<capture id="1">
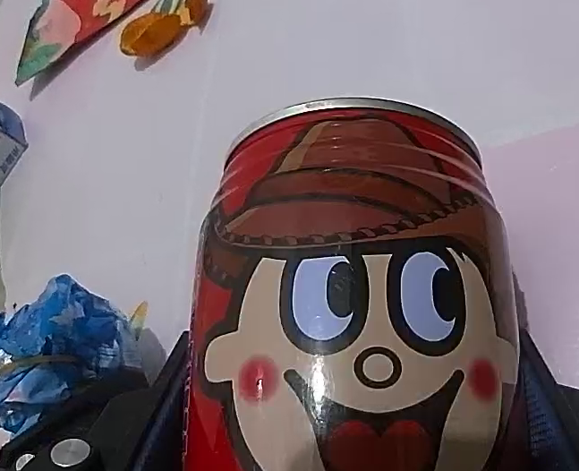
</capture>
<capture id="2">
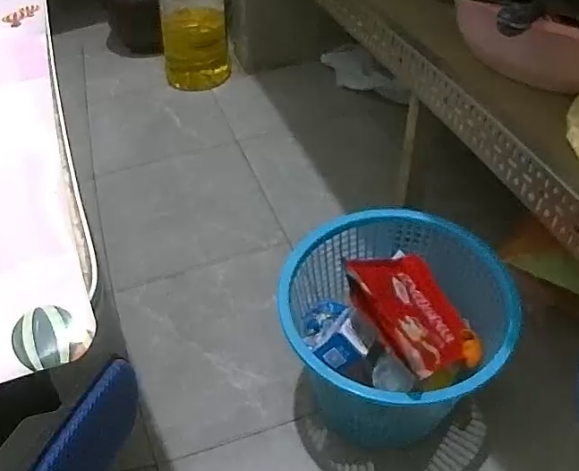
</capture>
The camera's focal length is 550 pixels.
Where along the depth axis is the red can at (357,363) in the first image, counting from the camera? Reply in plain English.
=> From where the picture was taken, the red can at (357,363) in the first image is about 0.075 metres away.
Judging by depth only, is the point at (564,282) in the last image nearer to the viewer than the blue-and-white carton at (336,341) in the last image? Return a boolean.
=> false
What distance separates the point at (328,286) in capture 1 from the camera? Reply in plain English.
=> Along the camera's viewing axis, the point at (328,286) in capture 1 is 0.079 metres out.
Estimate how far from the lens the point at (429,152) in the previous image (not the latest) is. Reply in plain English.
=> Looking through the camera, the point at (429,152) in the previous image (not the latest) is about 0.092 metres away.
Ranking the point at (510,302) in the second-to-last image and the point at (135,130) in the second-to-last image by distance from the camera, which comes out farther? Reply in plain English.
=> Between the point at (510,302) in the second-to-last image and the point at (135,130) in the second-to-last image, the object deeper in the scene is the point at (135,130) in the second-to-last image.
